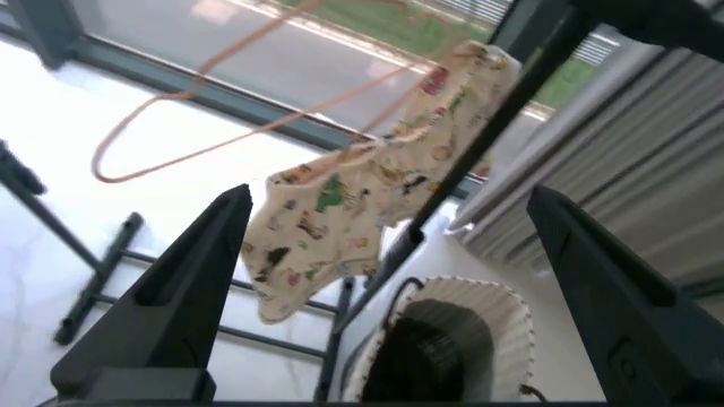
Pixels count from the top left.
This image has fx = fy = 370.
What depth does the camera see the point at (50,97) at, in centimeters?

It's 108.8 cm away.

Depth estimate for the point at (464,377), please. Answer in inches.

43.4 in or so.

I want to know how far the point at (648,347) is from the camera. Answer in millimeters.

Depth: 118 mm.

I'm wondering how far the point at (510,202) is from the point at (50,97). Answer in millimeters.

Around 1489 mm.

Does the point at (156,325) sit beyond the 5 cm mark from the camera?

yep

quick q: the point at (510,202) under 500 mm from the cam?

nope

